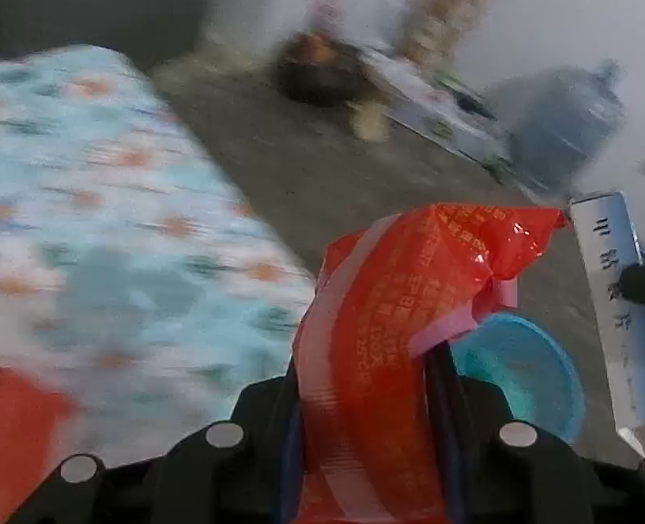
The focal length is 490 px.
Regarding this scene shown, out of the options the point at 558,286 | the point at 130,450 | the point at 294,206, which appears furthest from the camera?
the point at 558,286

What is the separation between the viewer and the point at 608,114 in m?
1.189

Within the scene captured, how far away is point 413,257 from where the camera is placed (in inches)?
4.10

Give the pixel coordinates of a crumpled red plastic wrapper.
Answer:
(394, 277)

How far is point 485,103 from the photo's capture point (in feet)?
5.086

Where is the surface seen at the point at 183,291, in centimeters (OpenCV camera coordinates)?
(-9.7, 2.1, 33.0)

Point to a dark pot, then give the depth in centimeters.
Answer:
[318,72], 123.5 centimeters

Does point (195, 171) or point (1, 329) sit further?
point (195, 171)

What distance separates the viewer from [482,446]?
73mm

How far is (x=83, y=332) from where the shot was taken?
0.918 feet

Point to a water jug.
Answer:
(567,119)

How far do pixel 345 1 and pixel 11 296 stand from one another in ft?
4.436

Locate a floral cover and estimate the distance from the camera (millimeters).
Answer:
(16,215), 303 millimeters

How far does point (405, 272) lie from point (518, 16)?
5.171ft

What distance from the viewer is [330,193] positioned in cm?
114.5

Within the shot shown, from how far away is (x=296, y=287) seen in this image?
0.365 meters

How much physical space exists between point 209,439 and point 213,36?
1517mm

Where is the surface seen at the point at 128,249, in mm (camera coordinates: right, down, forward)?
(-140, -7, 331)

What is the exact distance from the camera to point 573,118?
1.228 m

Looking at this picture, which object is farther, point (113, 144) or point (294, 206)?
point (294, 206)

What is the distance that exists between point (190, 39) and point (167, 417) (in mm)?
1216
